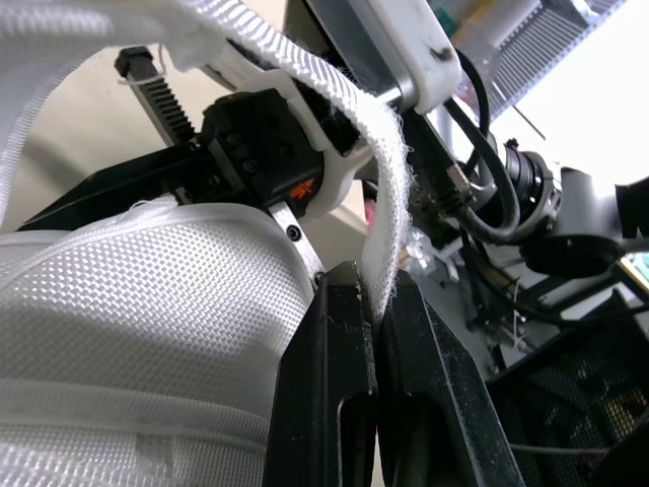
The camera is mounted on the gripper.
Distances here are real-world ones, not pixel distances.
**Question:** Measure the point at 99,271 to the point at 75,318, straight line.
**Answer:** around 1.0 centimeters

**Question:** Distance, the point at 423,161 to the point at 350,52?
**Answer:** around 3.5 centimeters

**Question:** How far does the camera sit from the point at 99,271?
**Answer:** around 7.9 centimeters

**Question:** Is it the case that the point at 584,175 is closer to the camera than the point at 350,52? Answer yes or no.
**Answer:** no

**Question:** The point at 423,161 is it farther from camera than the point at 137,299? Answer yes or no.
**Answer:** yes

